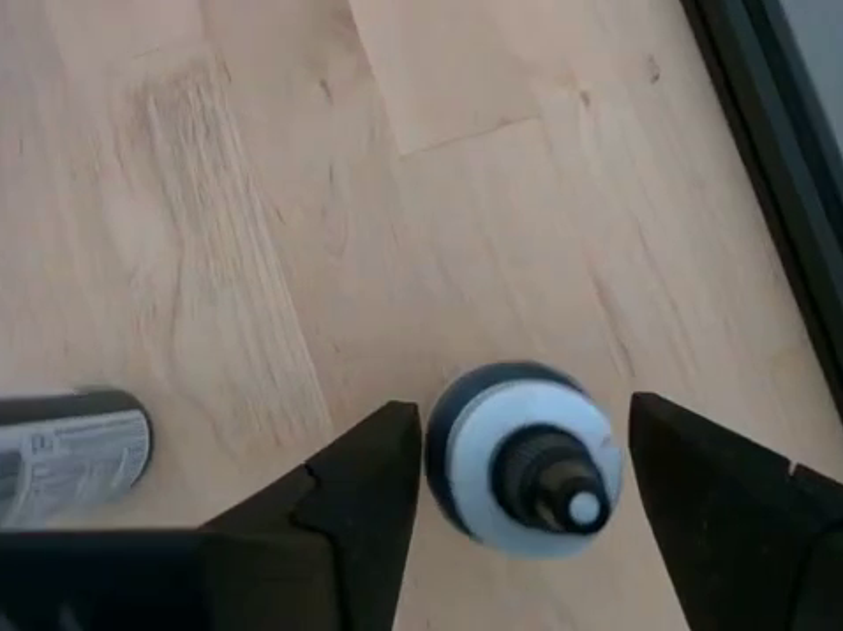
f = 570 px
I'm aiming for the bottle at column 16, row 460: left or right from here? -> left
